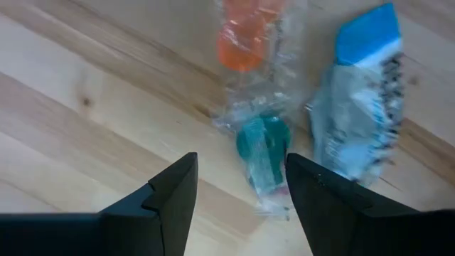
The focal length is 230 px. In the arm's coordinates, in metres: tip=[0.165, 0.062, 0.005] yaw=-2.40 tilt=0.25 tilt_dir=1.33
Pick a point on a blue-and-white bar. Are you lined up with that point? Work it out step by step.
Blue-and-white bar: pixel (359, 121)
Going straight down, the gripper lands at: (250, 155)
Offset right in the image ≈ 0.042 m
Offset up in the image ≈ 0.027 m
Image right, in the arm's axes = (cos(yaw), sin(yaw)) = (cos(-2.40), sin(-2.40)) = (-0.737, -0.675)
Image up, in the arm's axes = (-sin(yaw), cos(yaw)) = (0.675, -0.737)
Move = offset right × image right + offset up × image up = 0.042 × (-0.737, -0.675) + 0.027 × (0.675, -0.737) = (-0.013, -0.048) m
Goal = tip + move = (0.165, 0.062) + (-0.013, -0.048) = (0.152, 0.014) m
Length of the move = √((-0.013)² + (-0.048)²) = 0.050 m
Lined up (within 0.02 m)? 0.050 ≥ 0.02, so no
